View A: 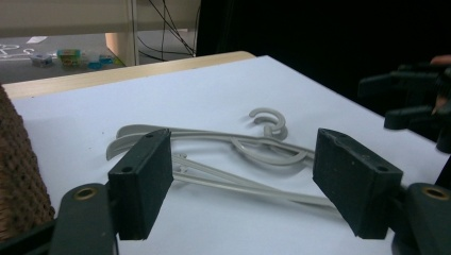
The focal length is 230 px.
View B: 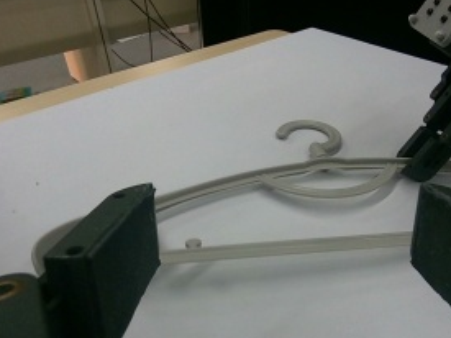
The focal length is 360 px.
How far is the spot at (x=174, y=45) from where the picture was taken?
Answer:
183.6 cm
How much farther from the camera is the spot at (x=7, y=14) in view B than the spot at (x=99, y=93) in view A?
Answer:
95.3 cm
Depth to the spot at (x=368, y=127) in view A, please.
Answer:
47.6 cm
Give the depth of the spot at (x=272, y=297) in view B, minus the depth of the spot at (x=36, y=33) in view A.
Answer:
-105.9 cm
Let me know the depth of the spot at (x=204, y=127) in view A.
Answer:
39.8 cm
